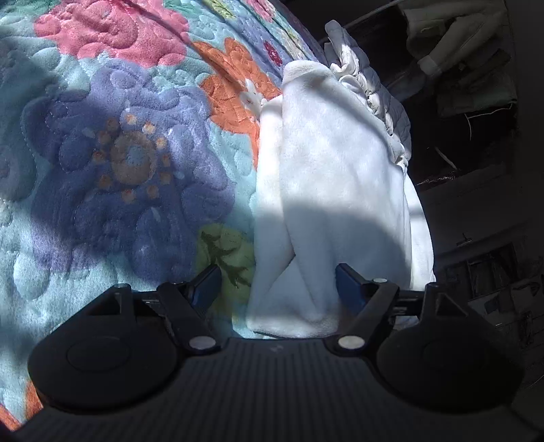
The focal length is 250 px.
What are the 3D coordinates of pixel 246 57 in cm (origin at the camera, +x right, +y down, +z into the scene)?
(-3.4, -18.6, 26.6)

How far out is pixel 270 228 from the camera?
173mm

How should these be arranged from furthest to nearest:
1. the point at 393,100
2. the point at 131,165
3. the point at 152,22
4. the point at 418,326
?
the point at 393,100 > the point at 152,22 > the point at 131,165 > the point at 418,326

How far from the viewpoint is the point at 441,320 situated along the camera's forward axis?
0.199 feet

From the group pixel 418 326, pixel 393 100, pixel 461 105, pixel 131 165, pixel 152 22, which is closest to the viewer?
pixel 418 326

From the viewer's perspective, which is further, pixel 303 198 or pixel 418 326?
pixel 303 198

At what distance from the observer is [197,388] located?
0.142 ft

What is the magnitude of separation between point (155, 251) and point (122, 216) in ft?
0.086

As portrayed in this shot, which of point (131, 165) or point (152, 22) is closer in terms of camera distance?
point (131, 165)

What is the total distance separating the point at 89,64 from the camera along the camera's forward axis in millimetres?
109

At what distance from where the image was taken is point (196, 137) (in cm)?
16.8

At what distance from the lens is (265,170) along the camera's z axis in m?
0.199

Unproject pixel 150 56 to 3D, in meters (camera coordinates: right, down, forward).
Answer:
(-0.093, -0.115, 0.147)

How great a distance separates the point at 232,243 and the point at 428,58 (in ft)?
3.760

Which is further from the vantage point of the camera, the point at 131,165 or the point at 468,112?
the point at 468,112

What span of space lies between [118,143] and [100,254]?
6.2 centimetres

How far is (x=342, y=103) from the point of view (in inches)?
8.73

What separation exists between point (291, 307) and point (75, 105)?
176mm

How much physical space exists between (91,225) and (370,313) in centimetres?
12.5

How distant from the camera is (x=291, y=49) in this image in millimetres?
441

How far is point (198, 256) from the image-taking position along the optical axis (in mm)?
145

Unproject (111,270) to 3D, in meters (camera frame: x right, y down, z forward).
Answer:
(-0.079, 0.029, 0.102)

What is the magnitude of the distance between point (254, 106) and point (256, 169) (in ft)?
0.248
